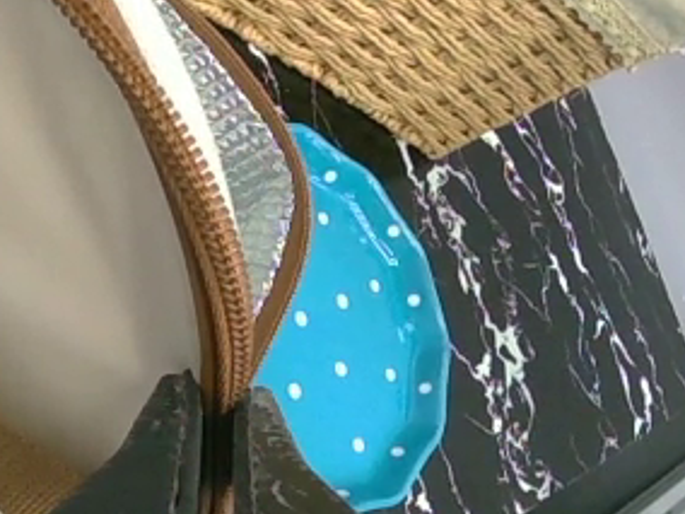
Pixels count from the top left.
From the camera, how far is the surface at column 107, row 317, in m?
0.133 m
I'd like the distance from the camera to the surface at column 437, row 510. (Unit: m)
0.505 m
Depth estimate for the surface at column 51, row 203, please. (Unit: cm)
12.9 cm
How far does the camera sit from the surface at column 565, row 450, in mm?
613 mm
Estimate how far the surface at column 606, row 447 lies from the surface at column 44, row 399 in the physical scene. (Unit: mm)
563 mm
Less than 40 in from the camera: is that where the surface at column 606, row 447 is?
yes
